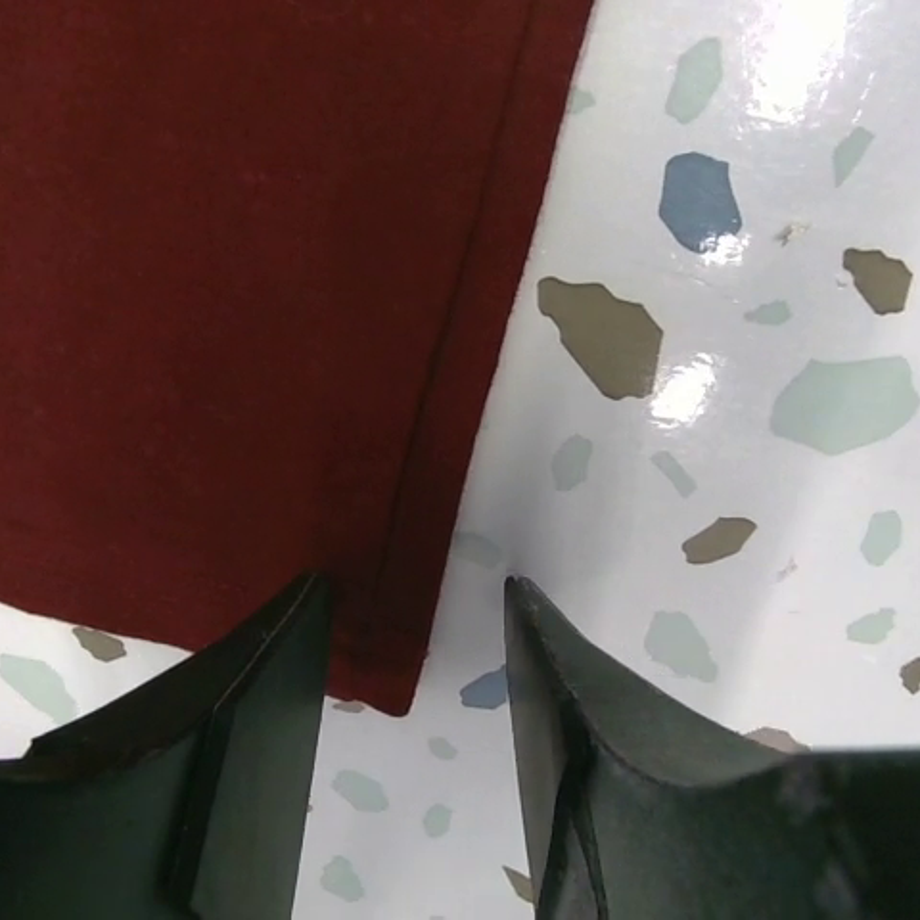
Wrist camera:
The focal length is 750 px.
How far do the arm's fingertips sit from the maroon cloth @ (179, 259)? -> The gap between the jaw tips and the maroon cloth @ (179, 259) is about 0.075 m.
